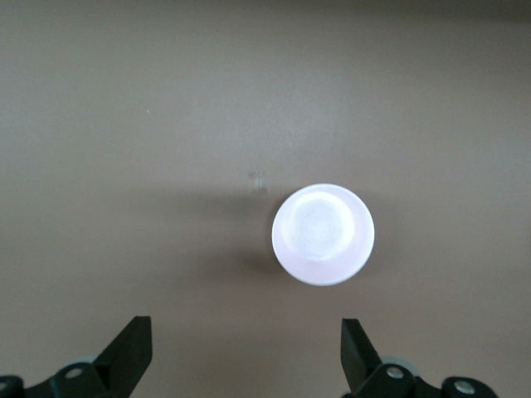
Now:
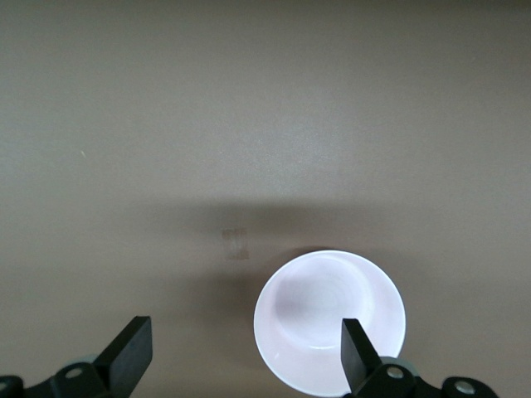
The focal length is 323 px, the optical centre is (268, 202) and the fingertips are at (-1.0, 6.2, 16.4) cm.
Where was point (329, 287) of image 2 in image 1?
[324, 216]
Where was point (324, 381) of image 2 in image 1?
[319, 276]
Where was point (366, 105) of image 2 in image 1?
[357, 85]
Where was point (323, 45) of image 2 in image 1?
[326, 39]
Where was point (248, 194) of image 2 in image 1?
[268, 147]
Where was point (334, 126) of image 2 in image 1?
[333, 100]
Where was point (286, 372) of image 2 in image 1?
[293, 269]
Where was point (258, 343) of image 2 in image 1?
[274, 246]
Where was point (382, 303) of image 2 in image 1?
[359, 231]
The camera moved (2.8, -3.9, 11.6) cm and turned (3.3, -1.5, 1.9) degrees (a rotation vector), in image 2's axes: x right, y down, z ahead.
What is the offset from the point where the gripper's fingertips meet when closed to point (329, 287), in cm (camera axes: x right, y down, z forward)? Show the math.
Match in image 1: (324, 216)
Lens distortion: small
With the camera's turn undone = (324, 216) rotated by (-3.3, 1.5, -1.9) degrees = (334, 233)
Shift in y = 233 − 287 = -54 px
Pixels from centre = 233 − 202 = 31 px
Depth = (focal length × move down − pixels from centre × move ahead) ÷ shift = (323 × (-3.9) − 31 × 11.6) ÷ (-54) = (-1259.7 − 359.6) ÷ (-54) = -1619.3 ÷ (-54) = 30.0 cm
Right of the camera = (x − centre x) × depth ÷ focal length = (329 − 268) × 30.0 ÷ 323 = 5.7 cm
Down from the camera = (y − centre y) × depth ÷ focal length = (287 − 202) × 30.0 ÷ 323 = 7.9 cm
From the fingertips = (right, down, depth) − fingertips = (5.7, 7.9, 30.0) − (-1.0, 6.2, 16.4) = (6.7, 1.7, 13.6) cm
Would the fingertips close on that exact spot? no
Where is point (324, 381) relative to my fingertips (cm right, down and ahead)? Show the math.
Match in image 1: (319, 276)
Lens distortion: small
With the camera's turn undone = (319, 276) rotated by (-3.3, 1.5, -1.9) degrees = (331, 294)
Shift in y = 294 − 381 = -87 px
Pixels from centre = 294 − 202 = 92 px
Depth = (focal length × move down − pixels from centre × move ahead) ÷ shift = (323 × (-3.9) − 92 × 11.6) ÷ (-87) = (-1259.7 − 1067.2) ÷ (-87) = -2326.9 ÷ (-87) = 26.7 cm
Right of the camera ≈ 4.8 cm
Down from the camera ≈ 14.9 cm
From the fingertips = (right, down, depth) − fingertips = (4.8, 14.9, 26.7) − (-1.0, 6.2, 16.4) = (5.8, 8.7, 10.3) cm
Would the fingertips close on that exact spot? no
